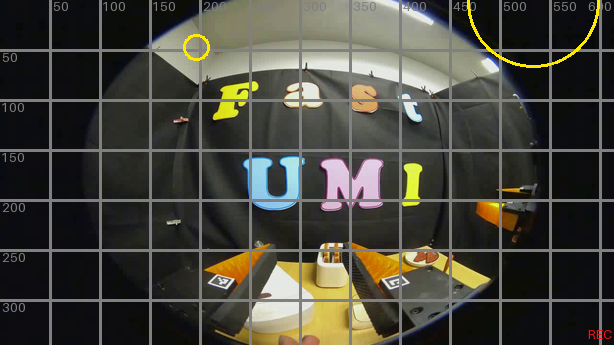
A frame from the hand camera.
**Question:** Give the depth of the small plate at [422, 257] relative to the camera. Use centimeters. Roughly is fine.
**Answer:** 51 cm

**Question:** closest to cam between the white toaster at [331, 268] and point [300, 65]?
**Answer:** The white toaster at [331, 268]

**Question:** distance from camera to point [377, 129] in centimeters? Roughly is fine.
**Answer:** 80 cm

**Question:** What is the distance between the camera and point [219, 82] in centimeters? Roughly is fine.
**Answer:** 81 cm

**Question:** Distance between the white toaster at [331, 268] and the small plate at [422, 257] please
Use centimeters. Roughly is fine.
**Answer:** 53 cm

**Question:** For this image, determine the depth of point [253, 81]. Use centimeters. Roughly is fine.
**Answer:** 81 cm

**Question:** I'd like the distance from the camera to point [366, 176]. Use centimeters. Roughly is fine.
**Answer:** 78 cm

